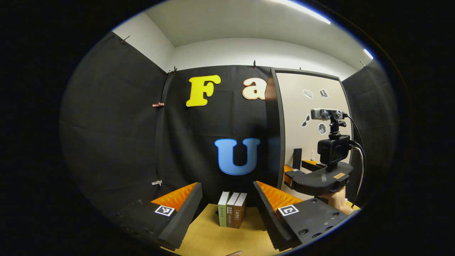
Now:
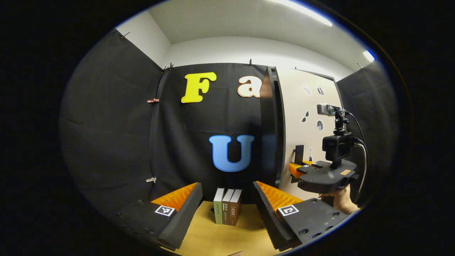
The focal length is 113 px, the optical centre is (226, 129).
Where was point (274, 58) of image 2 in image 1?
[278, 58]
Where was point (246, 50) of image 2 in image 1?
[250, 52]
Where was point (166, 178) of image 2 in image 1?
[172, 181]
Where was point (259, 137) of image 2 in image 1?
[265, 140]
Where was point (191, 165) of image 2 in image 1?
[197, 168]
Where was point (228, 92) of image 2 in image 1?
[233, 95]
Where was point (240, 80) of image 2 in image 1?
[245, 82]
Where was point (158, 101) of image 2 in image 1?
[163, 105]
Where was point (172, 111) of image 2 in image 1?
[178, 115]
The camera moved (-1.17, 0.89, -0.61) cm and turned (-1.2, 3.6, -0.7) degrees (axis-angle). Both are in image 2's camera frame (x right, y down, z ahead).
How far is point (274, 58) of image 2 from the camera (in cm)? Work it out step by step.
Match in image 1: (278, 58)
Lens distortion: too large to triangulate
Depth by eye ≈ 90.6 cm
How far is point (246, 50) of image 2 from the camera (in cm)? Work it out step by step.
Match in image 1: (250, 52)
Lens distortion: too large to triangulate
Depth by eye ≈ 91.5 cm
